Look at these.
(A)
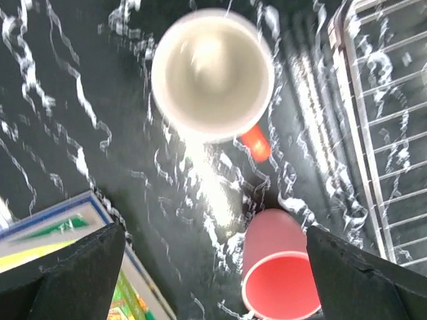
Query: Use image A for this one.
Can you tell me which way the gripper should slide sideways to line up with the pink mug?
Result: Right
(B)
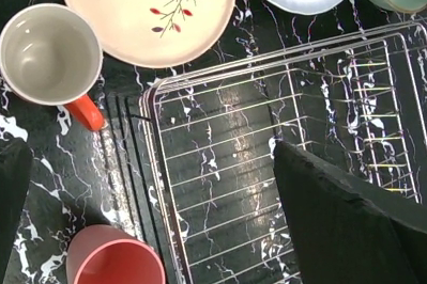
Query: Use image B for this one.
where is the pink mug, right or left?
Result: Left
